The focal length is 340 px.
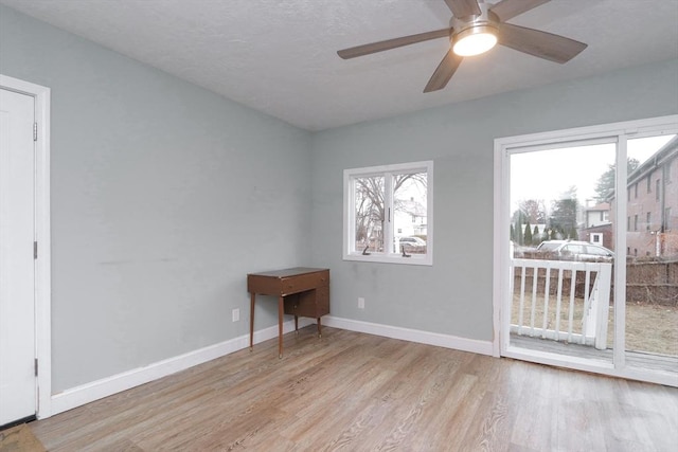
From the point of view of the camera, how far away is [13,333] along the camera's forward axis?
2064 mm

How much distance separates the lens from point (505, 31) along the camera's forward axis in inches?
64.2

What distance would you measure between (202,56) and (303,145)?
189 cm

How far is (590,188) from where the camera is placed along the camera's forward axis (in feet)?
9.75

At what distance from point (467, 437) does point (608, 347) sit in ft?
6.66

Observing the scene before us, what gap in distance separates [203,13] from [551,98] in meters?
2.88

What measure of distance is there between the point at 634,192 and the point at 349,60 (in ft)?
8.42

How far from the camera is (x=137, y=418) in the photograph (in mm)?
2174

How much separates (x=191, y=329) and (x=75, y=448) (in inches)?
46.7

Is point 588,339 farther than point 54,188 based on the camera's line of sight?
Yes

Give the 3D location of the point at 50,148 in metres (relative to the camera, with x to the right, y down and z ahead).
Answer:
(-1.87, -0.50, 2.19)

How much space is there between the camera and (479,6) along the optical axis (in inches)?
59.5

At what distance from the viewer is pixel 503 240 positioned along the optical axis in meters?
3.24

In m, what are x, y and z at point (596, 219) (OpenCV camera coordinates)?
(2.24, -0.06, 2.93)

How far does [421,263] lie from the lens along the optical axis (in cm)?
365

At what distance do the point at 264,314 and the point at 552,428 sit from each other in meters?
2.71

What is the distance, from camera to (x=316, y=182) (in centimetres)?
444

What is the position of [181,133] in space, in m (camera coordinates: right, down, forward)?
(-1.38, -0.81, 2.96)

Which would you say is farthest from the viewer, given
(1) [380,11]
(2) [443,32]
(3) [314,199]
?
(3) [314,199]

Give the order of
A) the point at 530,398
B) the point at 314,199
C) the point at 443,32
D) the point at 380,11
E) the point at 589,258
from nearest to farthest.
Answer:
the point at 443,32 → the point at 380,11 → the point at 530,398 → the point at 589,258 → the point at 314,199

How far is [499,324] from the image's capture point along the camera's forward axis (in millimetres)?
3209

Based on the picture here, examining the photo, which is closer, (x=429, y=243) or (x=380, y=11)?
(x=380, y=11)
